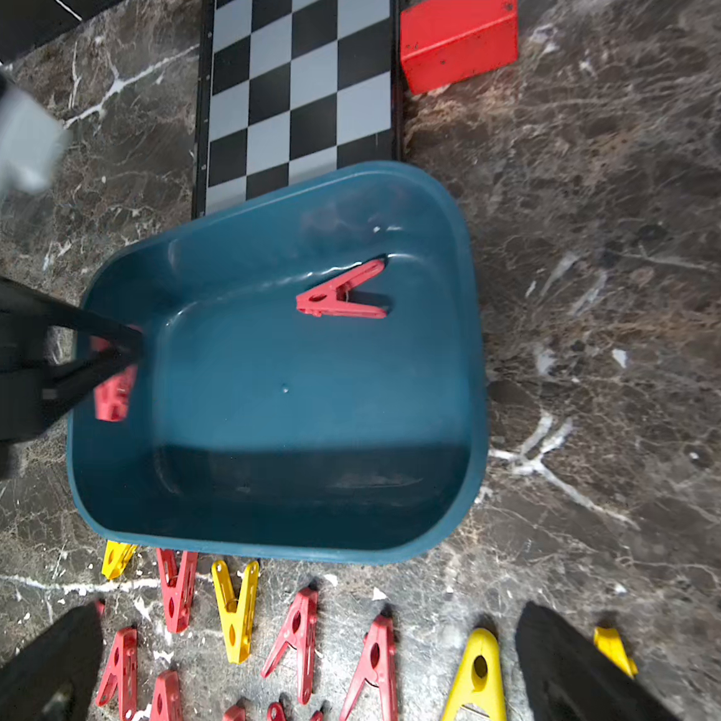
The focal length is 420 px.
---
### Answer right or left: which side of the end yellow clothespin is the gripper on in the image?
left

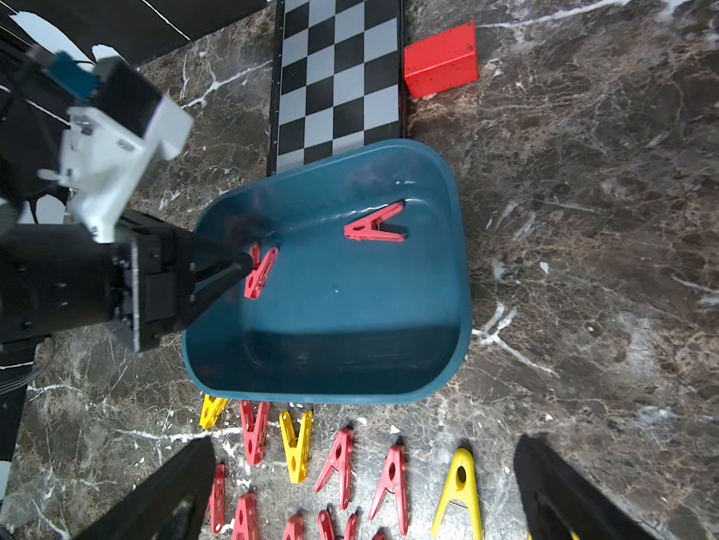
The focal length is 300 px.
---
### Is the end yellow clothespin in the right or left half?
left

